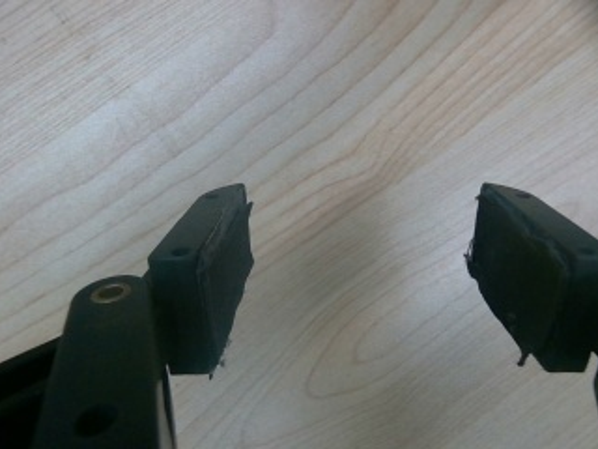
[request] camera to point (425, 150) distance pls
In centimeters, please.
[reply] 15.1 cm
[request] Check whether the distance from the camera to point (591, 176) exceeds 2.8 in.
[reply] yes
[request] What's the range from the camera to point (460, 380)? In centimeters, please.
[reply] 14.8 cm
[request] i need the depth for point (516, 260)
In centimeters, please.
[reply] 8.4 cm
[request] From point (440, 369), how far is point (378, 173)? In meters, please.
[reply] 0.078 m
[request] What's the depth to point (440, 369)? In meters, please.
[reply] 0.149 m
